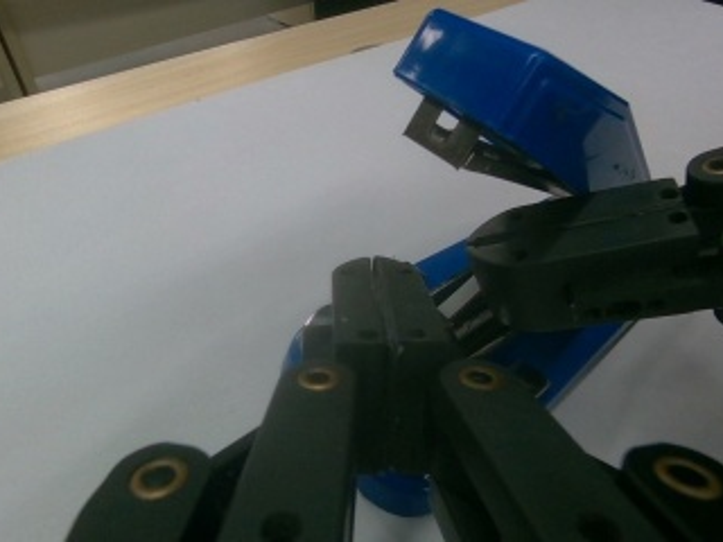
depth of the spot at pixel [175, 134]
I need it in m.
0.215 metres
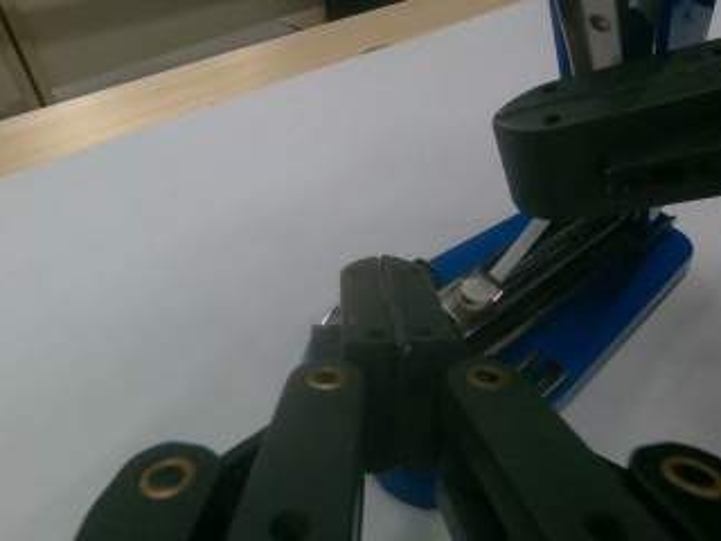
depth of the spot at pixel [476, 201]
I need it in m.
0.197 metres
